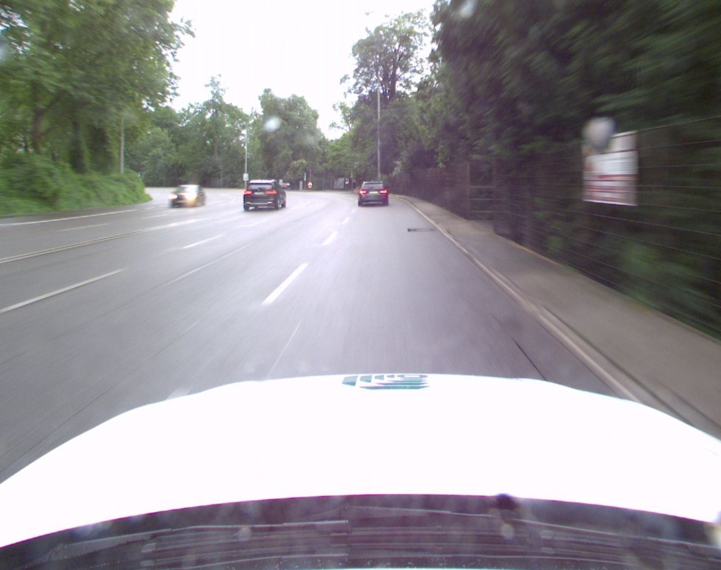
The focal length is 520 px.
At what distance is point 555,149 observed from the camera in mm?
8157

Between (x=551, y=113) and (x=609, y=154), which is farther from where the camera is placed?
(x=551, y=113)

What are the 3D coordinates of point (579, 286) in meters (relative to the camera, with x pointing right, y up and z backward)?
(2.77, 0.00, -6.65)

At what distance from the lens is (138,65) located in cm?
3427

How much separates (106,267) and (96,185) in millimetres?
30251

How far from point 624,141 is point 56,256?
10.8 meters

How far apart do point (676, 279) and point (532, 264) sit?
2378 millimetres

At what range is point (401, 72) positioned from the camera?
191ft

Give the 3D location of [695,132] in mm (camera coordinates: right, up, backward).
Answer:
(3775, 1658, -5563)

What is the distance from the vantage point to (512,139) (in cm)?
956

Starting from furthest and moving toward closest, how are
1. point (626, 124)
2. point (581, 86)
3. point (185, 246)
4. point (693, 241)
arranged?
point (185, 246) → point (581, 86) → point (693, 241) → point (626, 124)

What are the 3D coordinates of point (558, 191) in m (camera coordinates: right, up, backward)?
(3.36, 1.53, -8.60)

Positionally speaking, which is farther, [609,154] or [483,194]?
[483,194]

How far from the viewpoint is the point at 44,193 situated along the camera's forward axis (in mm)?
30210

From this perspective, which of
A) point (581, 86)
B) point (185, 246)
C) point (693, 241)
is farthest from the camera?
point (185, 246)

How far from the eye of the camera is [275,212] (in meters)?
25.3

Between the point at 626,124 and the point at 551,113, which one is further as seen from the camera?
the point at 551,113

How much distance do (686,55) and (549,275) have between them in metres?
3.29

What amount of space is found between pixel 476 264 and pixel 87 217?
835 inches

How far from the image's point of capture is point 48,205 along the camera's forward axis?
101ft

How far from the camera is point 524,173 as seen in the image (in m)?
9.91

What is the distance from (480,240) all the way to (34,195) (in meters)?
28.0

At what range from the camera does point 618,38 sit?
279 inches
